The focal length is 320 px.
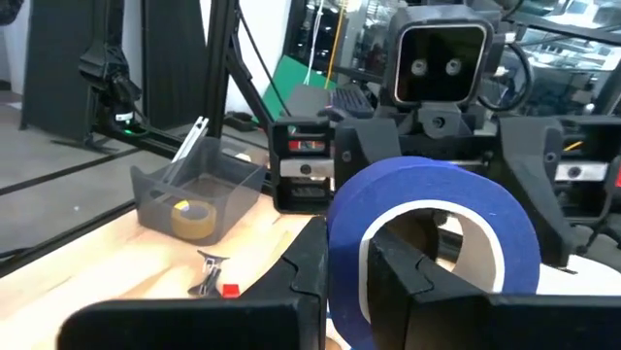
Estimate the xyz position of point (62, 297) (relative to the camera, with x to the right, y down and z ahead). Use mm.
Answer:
(-254, 122, 311)

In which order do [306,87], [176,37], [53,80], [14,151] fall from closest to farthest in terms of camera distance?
1. [306,87]
2. [14,151]
3. [53,80]
4. [176,37]

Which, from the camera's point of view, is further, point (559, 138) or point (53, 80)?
point (53, 80)

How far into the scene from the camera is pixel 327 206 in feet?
0.621

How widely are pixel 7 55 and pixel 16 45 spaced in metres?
0.175

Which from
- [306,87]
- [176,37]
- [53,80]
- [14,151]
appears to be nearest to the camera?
[306,87]

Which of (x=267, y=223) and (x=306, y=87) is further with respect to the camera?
(x=306, y=87)

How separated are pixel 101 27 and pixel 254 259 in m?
0.559

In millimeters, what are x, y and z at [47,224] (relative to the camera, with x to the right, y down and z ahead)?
(-1331, 242, 1531)

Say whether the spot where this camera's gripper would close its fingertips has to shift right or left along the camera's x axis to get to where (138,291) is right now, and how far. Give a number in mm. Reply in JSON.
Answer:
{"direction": "left", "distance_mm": 204}

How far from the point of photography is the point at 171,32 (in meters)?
2.463

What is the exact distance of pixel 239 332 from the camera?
3.6 centimetres

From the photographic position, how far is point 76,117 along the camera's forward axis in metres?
2.276

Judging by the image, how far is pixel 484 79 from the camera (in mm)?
174

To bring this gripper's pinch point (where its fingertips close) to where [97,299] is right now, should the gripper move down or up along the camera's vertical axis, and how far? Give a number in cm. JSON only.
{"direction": "down", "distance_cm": 10.9}

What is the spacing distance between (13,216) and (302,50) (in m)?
2.847

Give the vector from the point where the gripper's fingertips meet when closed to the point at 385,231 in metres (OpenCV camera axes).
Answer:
(0.010, -0.002, -0.018)

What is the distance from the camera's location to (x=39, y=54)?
2.159m

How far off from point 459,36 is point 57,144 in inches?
113.28

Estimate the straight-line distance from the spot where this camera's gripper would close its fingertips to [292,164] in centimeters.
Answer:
7.5

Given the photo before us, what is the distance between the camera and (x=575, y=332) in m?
0.037

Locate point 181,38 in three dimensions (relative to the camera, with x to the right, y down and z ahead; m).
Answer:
(-1.126, -1.138, 2.605)

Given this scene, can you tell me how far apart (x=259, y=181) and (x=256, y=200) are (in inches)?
1.58

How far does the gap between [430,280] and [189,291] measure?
352mm

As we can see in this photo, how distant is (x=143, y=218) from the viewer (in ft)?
1.409

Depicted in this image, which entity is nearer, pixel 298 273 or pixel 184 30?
pixel 298 273

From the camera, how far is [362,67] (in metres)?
3.501
